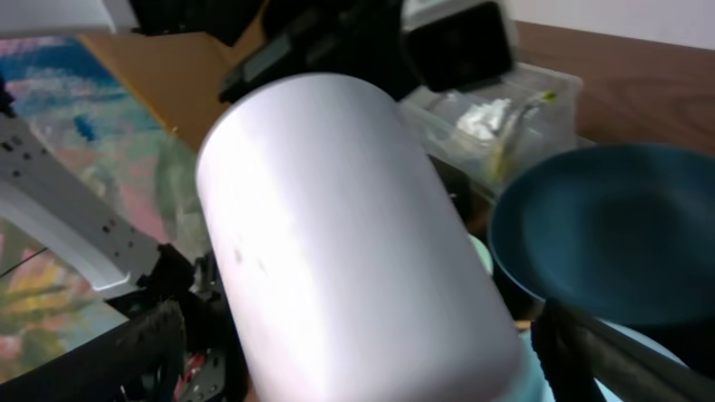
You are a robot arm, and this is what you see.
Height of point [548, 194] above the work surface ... 2.2 centimetres
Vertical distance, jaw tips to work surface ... 26.1 centimetres
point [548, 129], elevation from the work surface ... 5.9 centimetres
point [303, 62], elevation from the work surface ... 30.0 centimetres
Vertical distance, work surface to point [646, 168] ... 3.0 centimetres
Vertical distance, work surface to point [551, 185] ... 2.7 centimetres
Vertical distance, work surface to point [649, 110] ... 0.0 centimetres
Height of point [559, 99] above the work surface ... 9.2 centimetres
